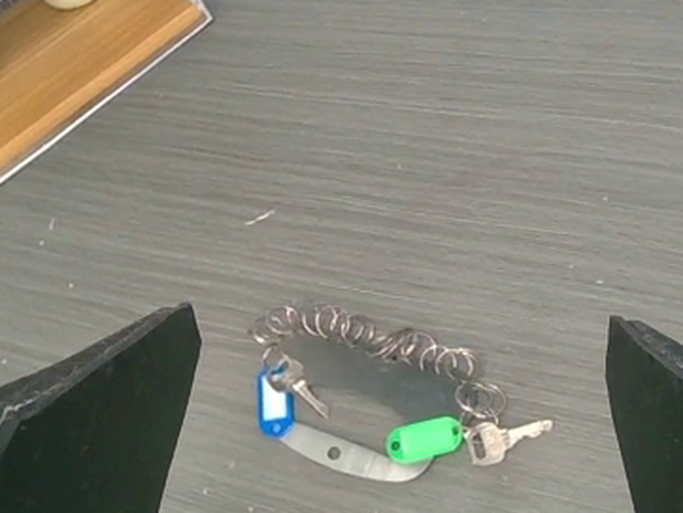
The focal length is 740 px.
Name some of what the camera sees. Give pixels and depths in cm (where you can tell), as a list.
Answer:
- chain (372, 342)
- flat metal strip (342, 455): 46.5 cm

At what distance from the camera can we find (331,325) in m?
0.508

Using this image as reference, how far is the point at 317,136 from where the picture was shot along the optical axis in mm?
591

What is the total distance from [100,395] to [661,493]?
8.8 cm

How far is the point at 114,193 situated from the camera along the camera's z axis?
625 mm

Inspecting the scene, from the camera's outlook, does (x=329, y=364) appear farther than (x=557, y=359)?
Yes

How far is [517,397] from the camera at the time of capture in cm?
45.0

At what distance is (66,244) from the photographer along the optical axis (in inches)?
24.13

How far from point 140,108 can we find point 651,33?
43.2 cm

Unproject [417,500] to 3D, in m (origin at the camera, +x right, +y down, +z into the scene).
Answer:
(0.046, 0.145, 0.439)

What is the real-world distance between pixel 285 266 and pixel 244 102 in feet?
0.551

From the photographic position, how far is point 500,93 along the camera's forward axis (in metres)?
0.559

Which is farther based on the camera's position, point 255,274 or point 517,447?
point 255,274

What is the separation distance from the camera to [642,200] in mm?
484

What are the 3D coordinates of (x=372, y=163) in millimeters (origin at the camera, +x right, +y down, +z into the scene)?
(24, -71, 563)

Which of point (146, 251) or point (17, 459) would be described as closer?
point (17, 459)

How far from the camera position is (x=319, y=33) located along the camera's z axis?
2.114 ft

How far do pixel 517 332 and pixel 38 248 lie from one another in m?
0.392
